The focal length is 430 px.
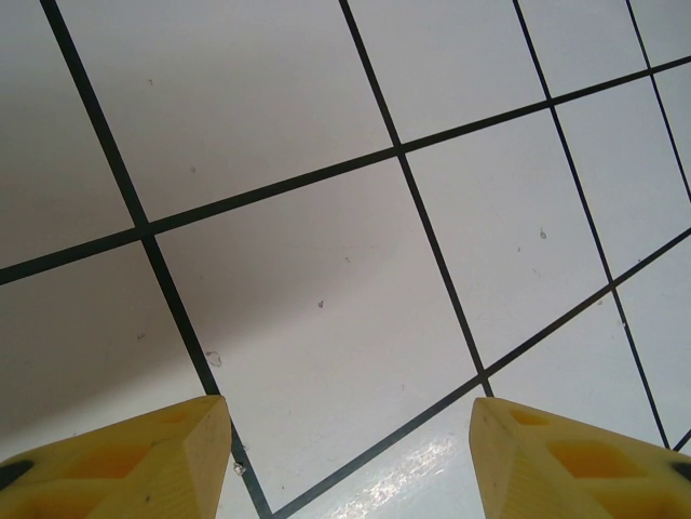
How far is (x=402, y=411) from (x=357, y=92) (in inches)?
4.84

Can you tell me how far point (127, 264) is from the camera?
0.410 feet

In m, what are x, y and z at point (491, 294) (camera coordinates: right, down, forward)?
(0.064, 0.014, 0.185)

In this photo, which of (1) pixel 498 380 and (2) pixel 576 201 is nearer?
(1) pixel 498 380

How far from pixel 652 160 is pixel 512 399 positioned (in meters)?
0.175

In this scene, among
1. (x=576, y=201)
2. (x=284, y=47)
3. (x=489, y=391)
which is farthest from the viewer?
(x=576, y=201)

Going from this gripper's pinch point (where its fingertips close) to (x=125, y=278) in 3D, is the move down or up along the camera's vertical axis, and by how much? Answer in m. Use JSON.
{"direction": "up", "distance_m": 0.029}

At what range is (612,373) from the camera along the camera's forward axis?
0.216m

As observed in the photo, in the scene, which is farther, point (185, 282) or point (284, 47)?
point (284, 47)

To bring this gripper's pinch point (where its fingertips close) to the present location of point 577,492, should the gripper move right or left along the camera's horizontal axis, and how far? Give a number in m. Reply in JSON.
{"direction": "right", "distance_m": 0.030}

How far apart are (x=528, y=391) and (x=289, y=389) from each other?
4.39 inches

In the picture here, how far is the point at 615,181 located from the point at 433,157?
0.408 feet

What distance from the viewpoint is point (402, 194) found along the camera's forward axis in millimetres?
170

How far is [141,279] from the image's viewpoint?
0.126 m

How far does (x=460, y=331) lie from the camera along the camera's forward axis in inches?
6.92

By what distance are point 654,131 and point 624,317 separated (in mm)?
118

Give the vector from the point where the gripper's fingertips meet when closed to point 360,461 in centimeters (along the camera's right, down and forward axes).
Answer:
(0.4, 3.6, 5.7)

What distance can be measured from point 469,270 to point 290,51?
0.111 meters

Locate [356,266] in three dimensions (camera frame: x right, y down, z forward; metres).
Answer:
(0.005, 0.002, 0.158)

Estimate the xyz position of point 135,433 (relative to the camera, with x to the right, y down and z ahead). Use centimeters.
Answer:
(-3.6, 3.0, 7.3)

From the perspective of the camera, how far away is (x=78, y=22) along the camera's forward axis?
126 millimetres

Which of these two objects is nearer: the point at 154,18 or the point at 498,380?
the point at 154,18

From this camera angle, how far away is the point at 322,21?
16.1 cm

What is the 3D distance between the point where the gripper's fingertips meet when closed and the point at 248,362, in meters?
0.054

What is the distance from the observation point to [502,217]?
7.58 inches

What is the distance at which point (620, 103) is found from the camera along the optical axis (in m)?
0.241

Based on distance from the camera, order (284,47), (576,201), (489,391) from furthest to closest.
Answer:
(576,201)
(489,391)
(284,47)
